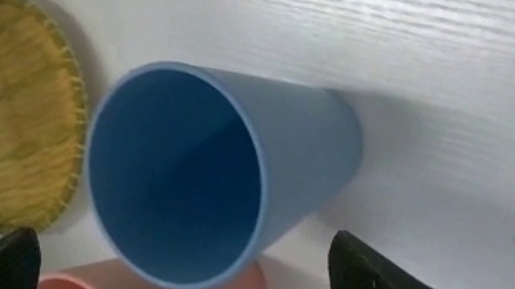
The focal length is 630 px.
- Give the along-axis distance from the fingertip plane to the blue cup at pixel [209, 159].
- 12.3 cm
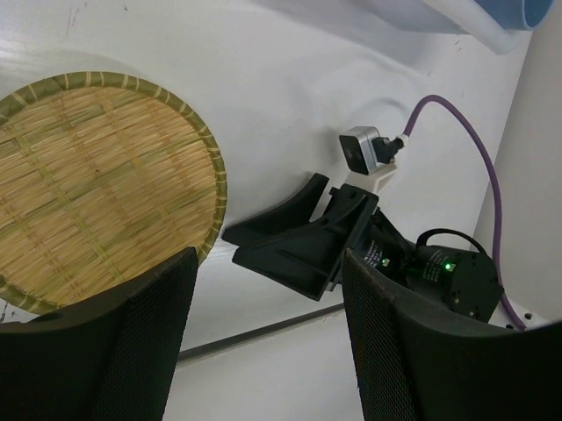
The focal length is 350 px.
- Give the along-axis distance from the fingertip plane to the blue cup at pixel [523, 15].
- 24.0 cm
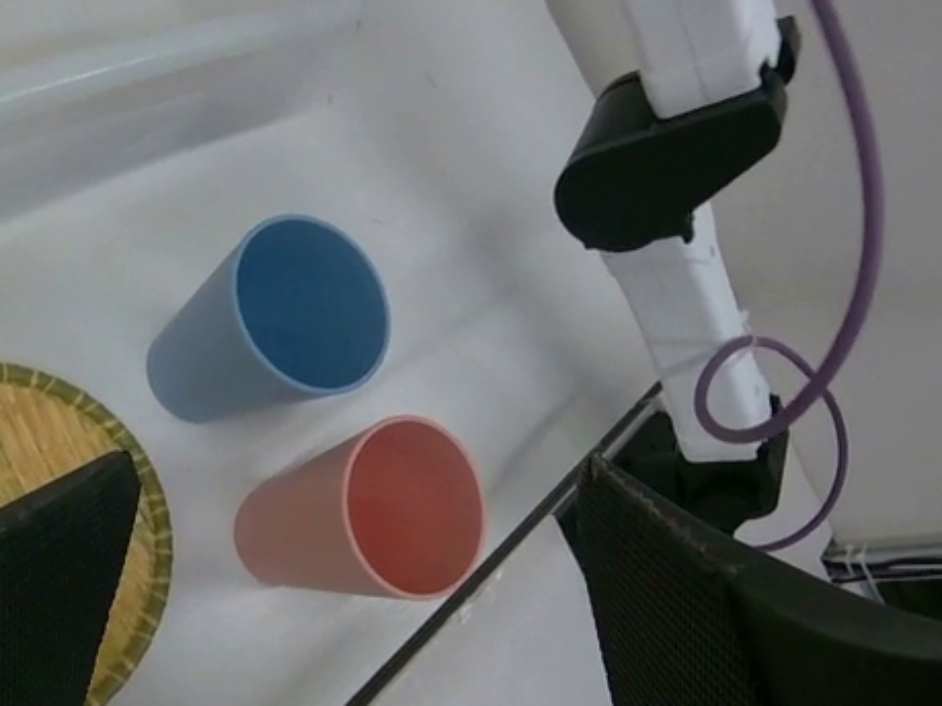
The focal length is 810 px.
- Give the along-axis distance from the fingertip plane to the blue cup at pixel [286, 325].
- 21.7 cm
